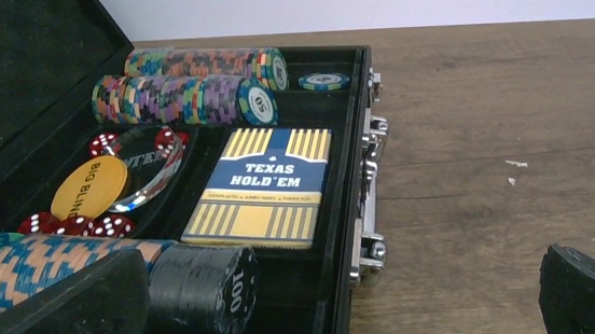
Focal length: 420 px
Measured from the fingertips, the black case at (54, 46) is 0.312 m away.
